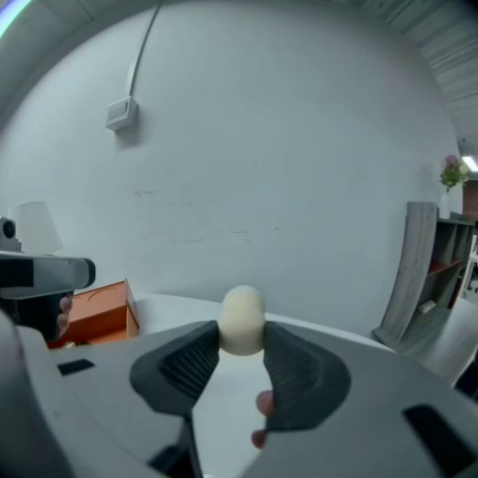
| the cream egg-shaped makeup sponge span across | 4 centimetres. |
